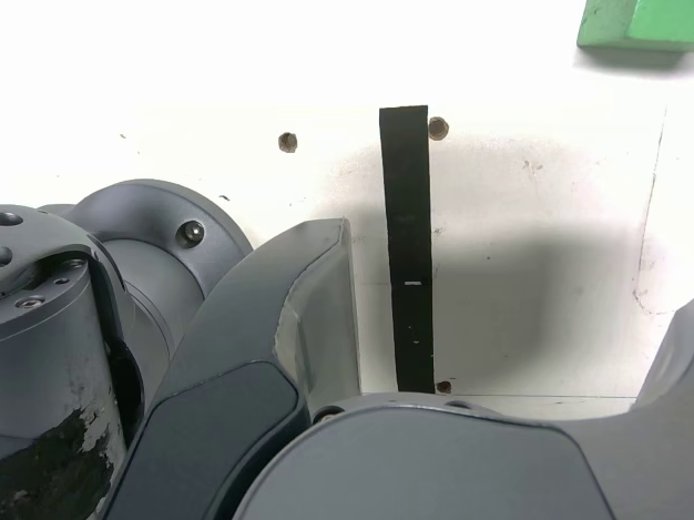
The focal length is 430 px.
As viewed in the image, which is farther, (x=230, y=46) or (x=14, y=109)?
(x=14, y=109)

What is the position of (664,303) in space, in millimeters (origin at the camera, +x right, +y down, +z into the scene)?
(148, 20, 200)

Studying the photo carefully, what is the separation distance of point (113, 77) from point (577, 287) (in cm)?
22.9

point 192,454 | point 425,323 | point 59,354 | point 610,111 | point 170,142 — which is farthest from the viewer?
point 425,323

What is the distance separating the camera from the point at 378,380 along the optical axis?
23.8 centimetres

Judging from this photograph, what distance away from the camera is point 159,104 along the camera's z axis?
0.622 feet

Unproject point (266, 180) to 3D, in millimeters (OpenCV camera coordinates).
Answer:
(-37, -36, 198)

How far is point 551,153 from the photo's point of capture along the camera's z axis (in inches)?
7.06

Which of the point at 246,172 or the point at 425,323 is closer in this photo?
the point at 246,172

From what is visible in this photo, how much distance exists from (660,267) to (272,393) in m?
0.20

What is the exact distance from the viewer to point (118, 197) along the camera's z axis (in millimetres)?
198

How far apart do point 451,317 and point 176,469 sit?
0.570 ft

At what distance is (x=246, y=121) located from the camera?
0.19m

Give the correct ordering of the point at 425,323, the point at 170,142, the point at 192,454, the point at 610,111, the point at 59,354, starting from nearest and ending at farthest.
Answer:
the point at 192,454, the point at 59,354, the point at 610,111, the point at 170,142, the point at 425,323

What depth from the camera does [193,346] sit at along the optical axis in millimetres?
80

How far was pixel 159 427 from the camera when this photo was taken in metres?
0.07

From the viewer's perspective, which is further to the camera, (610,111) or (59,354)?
(610,111)

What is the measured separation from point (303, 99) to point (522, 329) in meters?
0.15

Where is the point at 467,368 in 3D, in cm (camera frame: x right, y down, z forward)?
(6.3, 5.7, 22.7)

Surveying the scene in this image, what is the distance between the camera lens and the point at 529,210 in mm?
190

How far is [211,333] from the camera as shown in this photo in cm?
8.2

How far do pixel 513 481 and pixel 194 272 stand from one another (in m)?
0.17

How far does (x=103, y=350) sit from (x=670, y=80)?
22.3 cm
